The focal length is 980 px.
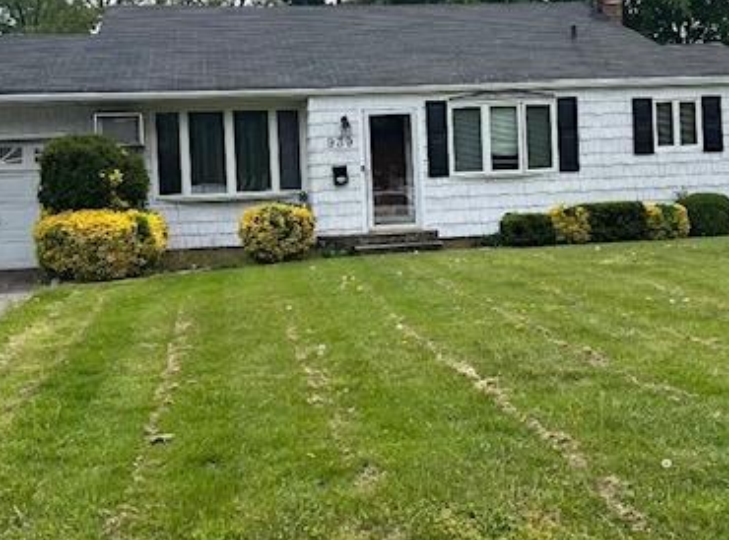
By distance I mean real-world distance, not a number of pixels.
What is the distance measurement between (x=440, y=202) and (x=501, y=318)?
29.0ft

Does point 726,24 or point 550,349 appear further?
point 726,24

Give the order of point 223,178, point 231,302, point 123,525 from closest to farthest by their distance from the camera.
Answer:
point 123,525
point 231,302
point 223,178

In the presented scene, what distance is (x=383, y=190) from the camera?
58.0 ft

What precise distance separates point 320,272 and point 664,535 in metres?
9.25

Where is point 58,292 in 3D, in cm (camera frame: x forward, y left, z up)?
(1195, 373, -27)

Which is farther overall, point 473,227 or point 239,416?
point 473,227

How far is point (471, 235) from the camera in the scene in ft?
56.0

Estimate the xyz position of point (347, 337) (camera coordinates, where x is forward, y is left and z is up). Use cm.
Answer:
(757, 13, -52)

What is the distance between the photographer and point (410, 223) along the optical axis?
678 inches

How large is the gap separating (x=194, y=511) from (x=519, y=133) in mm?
13952

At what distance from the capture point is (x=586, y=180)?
17.3 metres

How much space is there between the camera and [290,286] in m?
11.2

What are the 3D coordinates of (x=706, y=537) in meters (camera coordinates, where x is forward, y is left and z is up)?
(3.54, -1.22, -0.95)

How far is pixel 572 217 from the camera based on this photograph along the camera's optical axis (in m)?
16.6

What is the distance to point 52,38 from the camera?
18.2 meters

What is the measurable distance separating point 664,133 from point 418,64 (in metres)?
4.64

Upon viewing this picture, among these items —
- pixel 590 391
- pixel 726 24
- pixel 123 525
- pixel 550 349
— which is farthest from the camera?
pixel 726 24

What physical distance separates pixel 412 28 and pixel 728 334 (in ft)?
44.7

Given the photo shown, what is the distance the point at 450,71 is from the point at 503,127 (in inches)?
53.1

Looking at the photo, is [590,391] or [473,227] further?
[473,227]

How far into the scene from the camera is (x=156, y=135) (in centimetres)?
1624

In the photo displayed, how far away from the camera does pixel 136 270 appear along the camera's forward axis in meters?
14.0
